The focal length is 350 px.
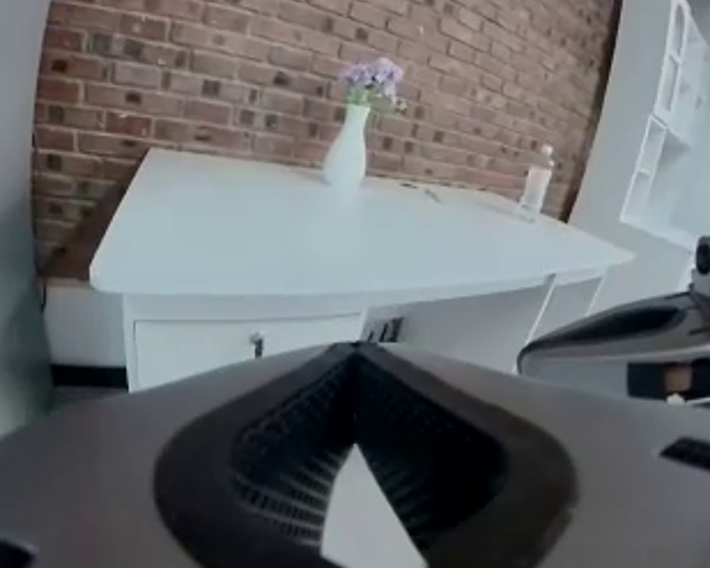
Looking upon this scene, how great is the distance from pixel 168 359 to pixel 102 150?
58.6 centimetres

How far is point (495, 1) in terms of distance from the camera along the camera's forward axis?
2.784 ft

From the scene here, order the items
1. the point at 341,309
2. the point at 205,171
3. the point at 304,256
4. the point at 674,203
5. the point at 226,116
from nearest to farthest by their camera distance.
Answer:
the point at 304,256 < the point at 341,309 < the point at 205,171 < the point at 226,116 < the point at 674,203

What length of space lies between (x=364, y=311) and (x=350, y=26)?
2.412 feet

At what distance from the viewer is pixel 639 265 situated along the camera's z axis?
50.15 inches

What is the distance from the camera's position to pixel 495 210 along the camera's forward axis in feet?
3.25

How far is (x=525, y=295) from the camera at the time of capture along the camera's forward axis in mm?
829

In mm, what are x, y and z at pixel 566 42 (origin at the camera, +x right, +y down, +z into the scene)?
(908, -942, 1067)

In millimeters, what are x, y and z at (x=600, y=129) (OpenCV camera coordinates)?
(1174, -649, 1315)

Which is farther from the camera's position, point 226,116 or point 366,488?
point 366,488

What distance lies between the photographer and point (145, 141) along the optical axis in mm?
697

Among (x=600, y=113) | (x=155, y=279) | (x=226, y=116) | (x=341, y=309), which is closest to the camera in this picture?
(x=155, y=279)

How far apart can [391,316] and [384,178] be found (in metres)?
0.47

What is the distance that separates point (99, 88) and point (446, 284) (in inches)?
32.39

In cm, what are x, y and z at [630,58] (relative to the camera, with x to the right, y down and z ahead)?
(129.1, -92.6, 110.0)

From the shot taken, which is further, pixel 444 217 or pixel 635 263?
pixel 635 263

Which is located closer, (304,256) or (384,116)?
(304,256)

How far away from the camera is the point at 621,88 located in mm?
1180

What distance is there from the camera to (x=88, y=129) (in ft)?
2.05

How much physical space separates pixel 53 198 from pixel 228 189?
50.1 cm

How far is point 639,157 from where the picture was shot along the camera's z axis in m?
1.20

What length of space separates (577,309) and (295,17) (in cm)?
115.7

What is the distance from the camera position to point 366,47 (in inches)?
30.87
